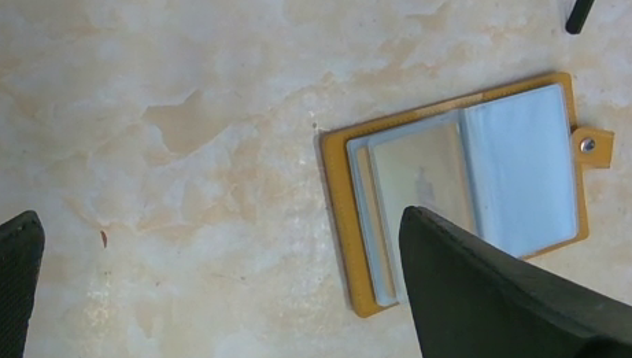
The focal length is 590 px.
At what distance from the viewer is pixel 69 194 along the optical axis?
27.2 cm

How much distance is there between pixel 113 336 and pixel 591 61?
1.048 ft

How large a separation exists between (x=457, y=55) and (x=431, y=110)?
0.114 feet

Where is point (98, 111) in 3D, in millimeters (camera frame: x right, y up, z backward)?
(-105, 32, -272)

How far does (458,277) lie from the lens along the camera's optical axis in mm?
119

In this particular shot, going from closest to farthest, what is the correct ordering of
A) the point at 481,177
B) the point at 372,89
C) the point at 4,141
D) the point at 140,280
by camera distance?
the point at 4,141 < the point at 140,280 < the point at 372,89 < the point at 481,177

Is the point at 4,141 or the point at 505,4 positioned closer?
the point at 4,141

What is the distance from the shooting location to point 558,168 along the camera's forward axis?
0.366m

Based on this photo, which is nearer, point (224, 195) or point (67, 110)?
point (67, 110)

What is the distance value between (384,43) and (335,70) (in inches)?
1.27

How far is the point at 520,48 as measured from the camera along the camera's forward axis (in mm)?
360

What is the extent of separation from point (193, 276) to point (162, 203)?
0.138ft

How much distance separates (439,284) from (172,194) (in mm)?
191

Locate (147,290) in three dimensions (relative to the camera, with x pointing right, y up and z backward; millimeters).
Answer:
(-86, -56, -295)

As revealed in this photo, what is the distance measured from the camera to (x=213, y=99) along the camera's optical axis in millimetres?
293

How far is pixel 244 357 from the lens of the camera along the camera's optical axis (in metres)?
0.322

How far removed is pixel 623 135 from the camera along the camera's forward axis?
0.399m

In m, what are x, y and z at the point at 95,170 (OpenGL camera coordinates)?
(-0.107, 0.004, -0.276)

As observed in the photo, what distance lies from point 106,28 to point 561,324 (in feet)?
0.796

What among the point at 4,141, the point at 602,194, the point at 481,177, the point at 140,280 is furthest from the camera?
the point at 602,194

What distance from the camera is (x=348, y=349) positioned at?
13.61 inches

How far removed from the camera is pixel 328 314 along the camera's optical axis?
1.107ft

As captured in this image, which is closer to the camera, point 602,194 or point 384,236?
point 384,236
